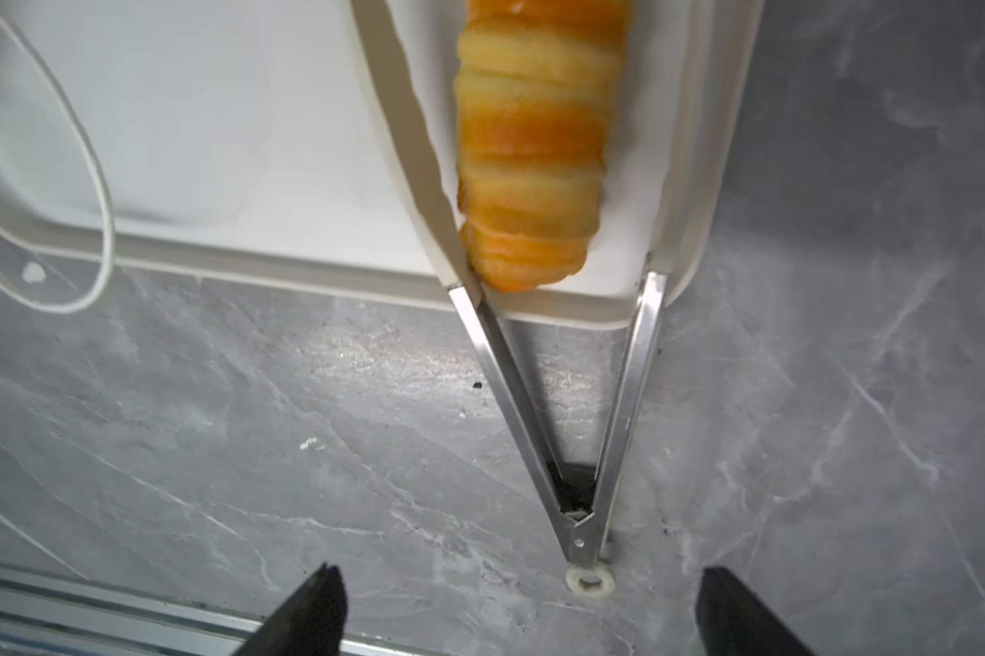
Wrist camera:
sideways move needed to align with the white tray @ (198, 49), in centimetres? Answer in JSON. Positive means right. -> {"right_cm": -11.7}
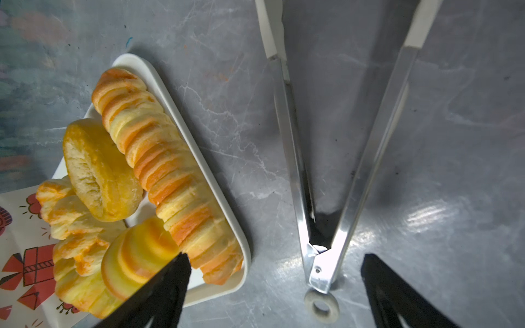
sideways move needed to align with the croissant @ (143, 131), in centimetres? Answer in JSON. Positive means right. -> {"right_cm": -10.4}
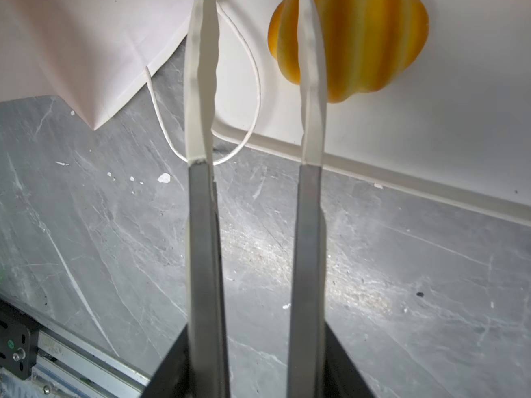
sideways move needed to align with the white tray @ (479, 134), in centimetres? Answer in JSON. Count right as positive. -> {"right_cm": 14.0}
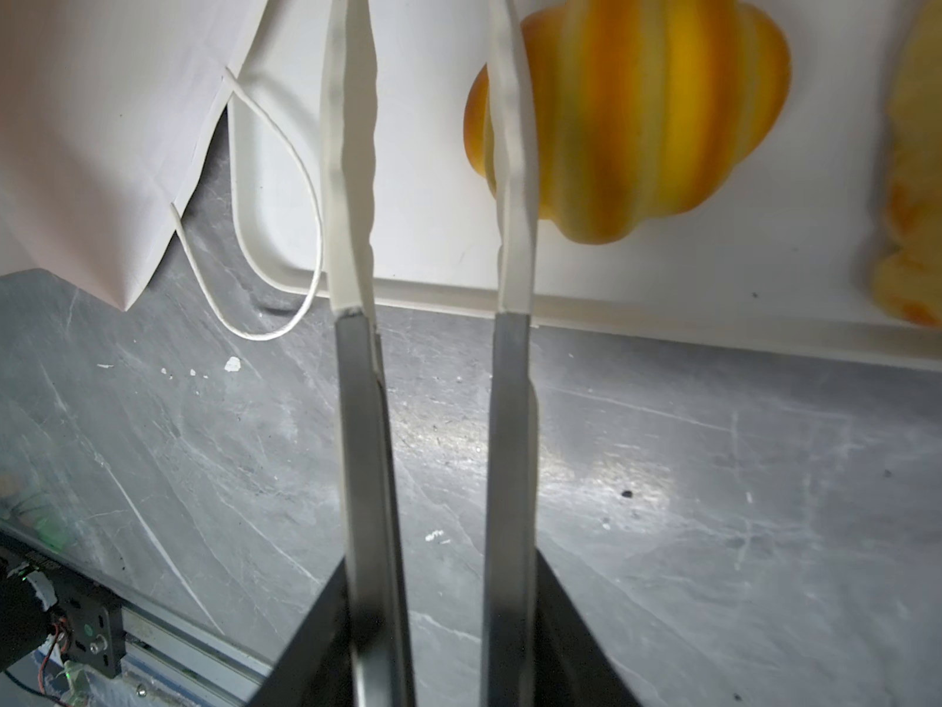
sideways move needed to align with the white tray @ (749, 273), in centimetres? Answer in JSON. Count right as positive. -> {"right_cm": 10.7}
